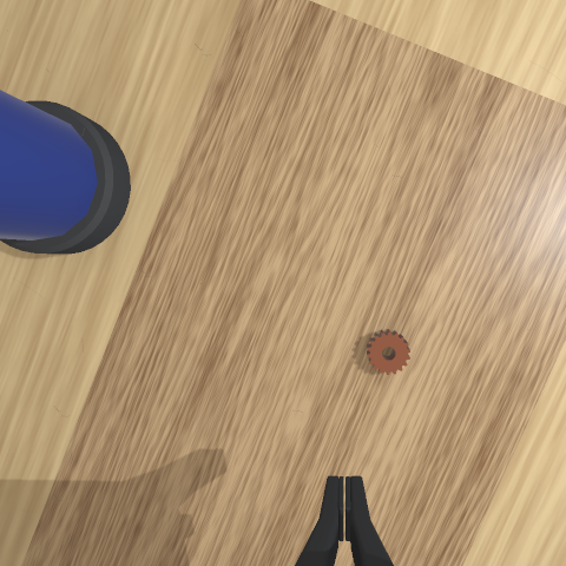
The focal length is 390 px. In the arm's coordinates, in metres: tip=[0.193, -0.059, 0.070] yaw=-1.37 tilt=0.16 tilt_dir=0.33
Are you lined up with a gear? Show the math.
Gear: pixel (389, 360)
Going straight down, the gripper lands at: (348, 409)
Offset right in the image ~ 0.025 m
Offset up in the image ~ 0.035 m
Image right, in the arm's axes = (cos(yaw), sin(yaw)) = (cos(-1.37), sin(-1.37)) = (0.199, -0.980)
Image up, in the arm's axes = (-sin(yaw), cos(yaw)) = (0.980, 0.199)
Move = offset right * image right + offset up * image up = 0.025 * (0.199, -0.980) + 0.035 * (0.980, 0.199) = (0.039, -0.018) m
Goal = tip + move = (0.193, -0.059) + (0.039, -0.018) = (0.232, -0.077) m
Length of the move = sqrt(0.039**2 + (-0.018)**2) = 0.043 m
Lined up (within 0.02 m)? 0.043 >= 0.02, so no
